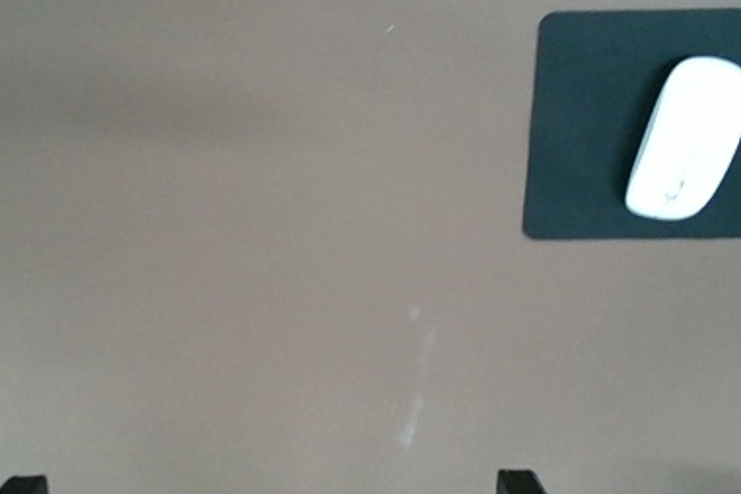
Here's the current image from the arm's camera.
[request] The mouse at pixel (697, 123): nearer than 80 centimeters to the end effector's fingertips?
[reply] yep
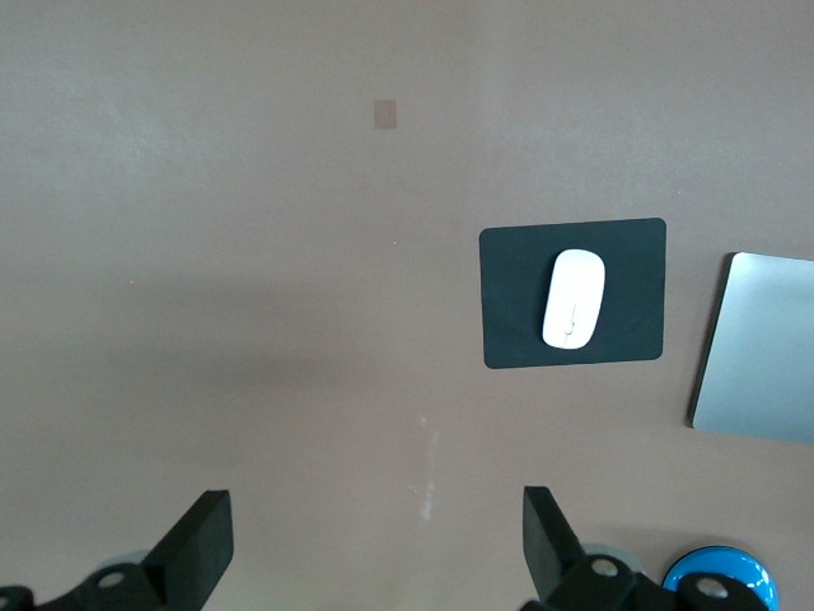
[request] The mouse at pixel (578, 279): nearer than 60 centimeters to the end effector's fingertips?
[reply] yep
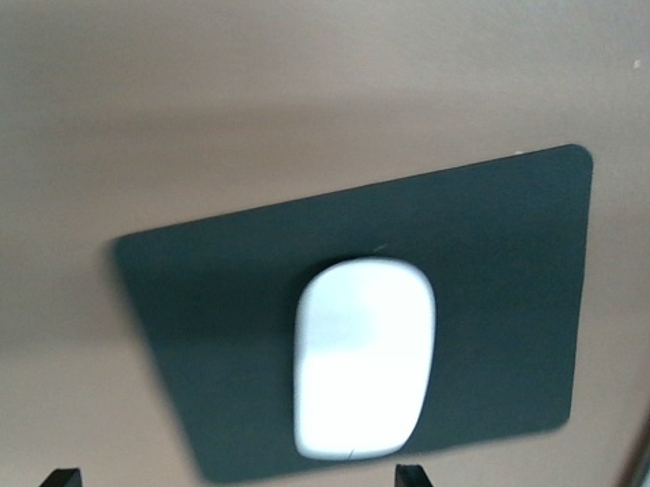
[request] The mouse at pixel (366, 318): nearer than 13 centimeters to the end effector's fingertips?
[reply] yep
